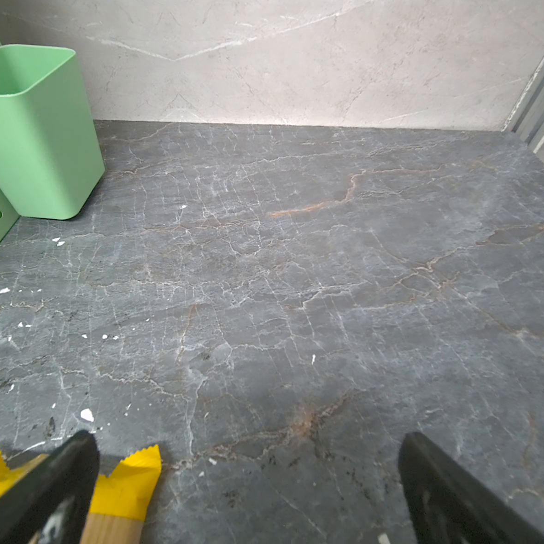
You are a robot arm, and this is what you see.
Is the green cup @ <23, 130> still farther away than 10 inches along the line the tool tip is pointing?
nope
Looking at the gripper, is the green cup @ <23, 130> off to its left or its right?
left
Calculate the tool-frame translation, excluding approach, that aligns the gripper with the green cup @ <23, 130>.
6.2 inches left, 2.8 inches up
